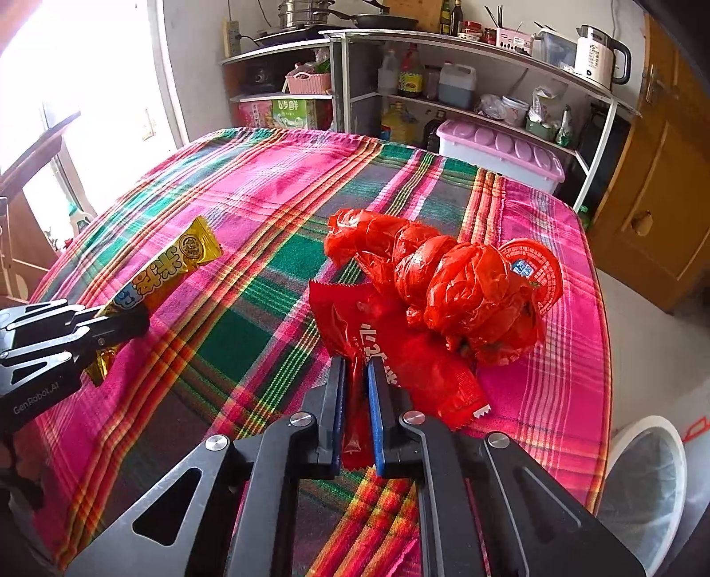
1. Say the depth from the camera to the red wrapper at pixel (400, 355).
The range from the camera to the red wrapper at pixel (400, 355) is 5.2 inches.
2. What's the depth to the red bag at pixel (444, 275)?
The camera is separated from the red bag at pixel (444, 275) by 4.3 inches.
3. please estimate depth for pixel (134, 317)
The depth of pixel (134, 317) is 5.1 inches.
